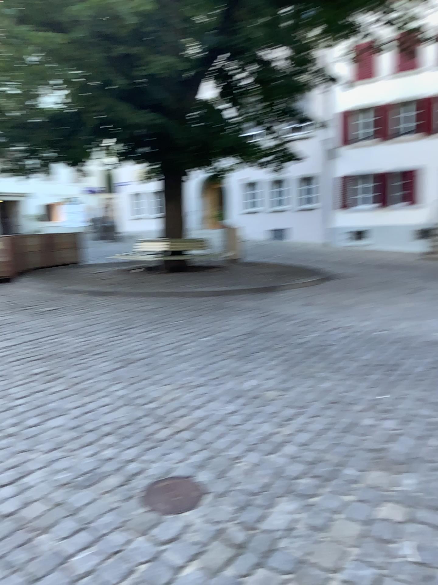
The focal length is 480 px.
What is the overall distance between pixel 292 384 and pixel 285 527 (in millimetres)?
1772

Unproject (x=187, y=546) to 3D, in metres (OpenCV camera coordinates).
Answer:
(-0.12, 1.04, 1.94)

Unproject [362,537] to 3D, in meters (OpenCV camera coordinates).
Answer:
(0.59, 1.03, 1.98)

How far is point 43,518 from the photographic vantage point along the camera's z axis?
2.14 m

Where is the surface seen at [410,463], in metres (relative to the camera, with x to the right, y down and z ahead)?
(1.01, 0.93, 2.52)

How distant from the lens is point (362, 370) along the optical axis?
161 inches

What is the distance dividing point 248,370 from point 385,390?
1.13 meters

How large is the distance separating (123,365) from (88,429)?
128 cm

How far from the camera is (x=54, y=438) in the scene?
2.91 m

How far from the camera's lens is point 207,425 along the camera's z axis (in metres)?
3.07

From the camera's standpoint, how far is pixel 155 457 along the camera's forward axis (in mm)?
2682

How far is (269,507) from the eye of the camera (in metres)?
2.20

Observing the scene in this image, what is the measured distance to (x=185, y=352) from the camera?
15.3ft

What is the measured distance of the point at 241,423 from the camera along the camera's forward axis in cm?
309

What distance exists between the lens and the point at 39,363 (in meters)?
4.38

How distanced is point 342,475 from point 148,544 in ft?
3.40

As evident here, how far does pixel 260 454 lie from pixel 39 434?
1.37 m
